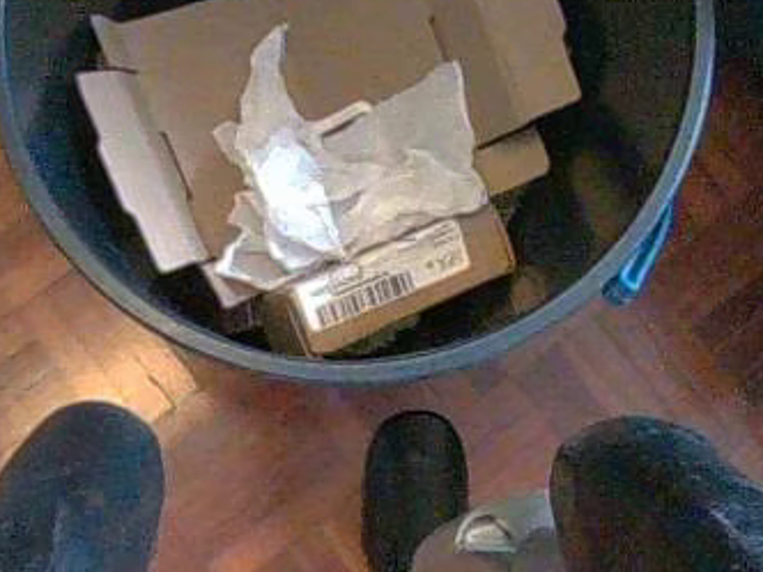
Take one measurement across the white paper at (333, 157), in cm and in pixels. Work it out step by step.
True size ≈ 13.2 cm
Endpoints: (228, 157), (472, 157)
Size in the image = 472 - 228 = 244 px
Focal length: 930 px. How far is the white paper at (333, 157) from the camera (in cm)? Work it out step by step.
Depth = focal length · true size / size in the image = 930 · 13.2 / 244 = 50.3 cm
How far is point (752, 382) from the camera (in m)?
0.658
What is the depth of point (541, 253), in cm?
46.9
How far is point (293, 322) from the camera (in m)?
0.500
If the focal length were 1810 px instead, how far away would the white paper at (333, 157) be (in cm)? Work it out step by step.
Depth = focal length · true size / size in the image = 1810 · 13.2 / 244 = 97.9 cm
